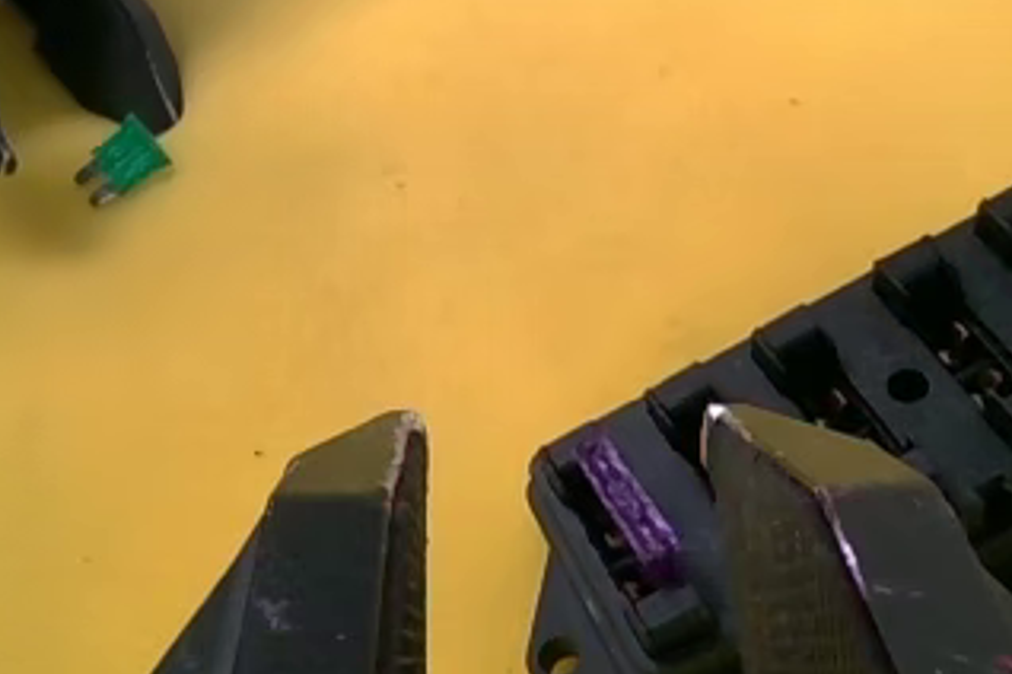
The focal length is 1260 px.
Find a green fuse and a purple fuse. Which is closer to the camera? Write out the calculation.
Green fuse: pixel (128, 157), depth ≈ 26.3 cm
Purple fuse: pixel (653, 542), depth ≈ 14.5 cm
Compare the depths: 14.5 < 26.3
Answer: purple fuse
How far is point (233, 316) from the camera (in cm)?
23.2
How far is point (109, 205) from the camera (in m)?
0.261
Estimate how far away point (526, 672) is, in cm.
17.4
